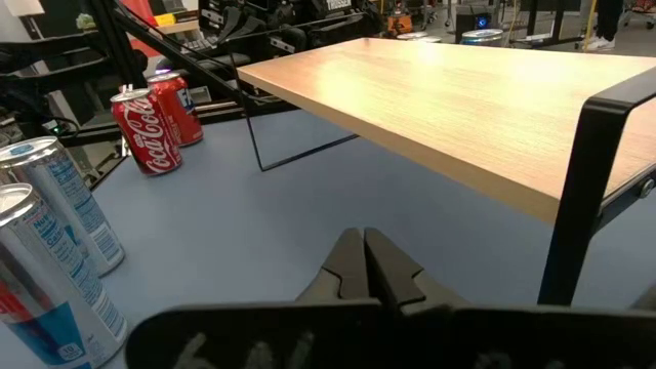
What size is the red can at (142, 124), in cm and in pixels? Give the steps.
Physical size ≈ 13.2 cm
Edges: (128, 92), (164, 172)
Size in pixels = √((164 - 128)² + (172 - 92)²) = 88 px
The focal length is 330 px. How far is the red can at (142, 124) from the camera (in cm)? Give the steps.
Distance from the camera = focal length × physical size / size in pixels = 330 × 13.2 / 88 = 49.5 cm
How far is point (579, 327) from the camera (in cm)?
3.6
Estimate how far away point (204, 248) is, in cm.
36.6
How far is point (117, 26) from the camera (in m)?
0.65
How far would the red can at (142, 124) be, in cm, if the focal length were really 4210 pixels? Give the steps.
Distance from the camera = focal length × physical size / size in pixels = 4210 × 13.2 / 88 = 631.5 cm
